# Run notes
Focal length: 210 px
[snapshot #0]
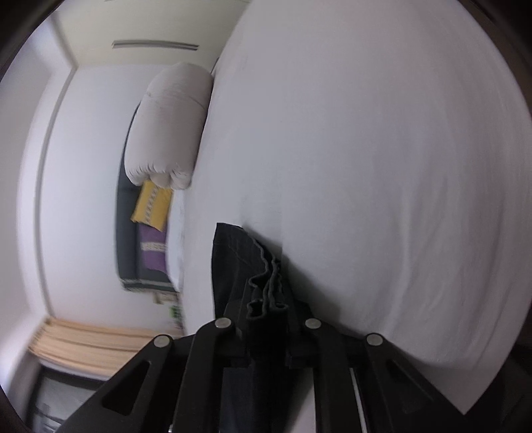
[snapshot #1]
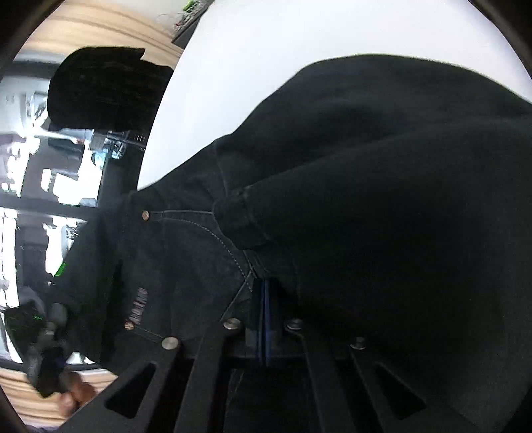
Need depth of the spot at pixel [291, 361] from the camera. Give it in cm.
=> 7
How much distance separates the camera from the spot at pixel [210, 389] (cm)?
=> 5
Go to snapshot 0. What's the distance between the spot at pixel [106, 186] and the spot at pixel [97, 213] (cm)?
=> 25
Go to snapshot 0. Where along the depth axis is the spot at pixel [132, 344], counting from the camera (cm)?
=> 136
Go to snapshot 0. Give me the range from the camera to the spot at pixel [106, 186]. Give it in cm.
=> 134
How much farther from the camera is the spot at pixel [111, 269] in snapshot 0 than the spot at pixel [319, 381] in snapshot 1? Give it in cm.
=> 143
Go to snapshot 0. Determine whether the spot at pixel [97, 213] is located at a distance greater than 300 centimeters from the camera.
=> nope
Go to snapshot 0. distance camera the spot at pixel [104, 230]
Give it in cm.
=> 139
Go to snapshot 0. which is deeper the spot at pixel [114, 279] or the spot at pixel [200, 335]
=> spot at pixel [114, 279]
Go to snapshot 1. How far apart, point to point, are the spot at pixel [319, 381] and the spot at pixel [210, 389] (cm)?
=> 3
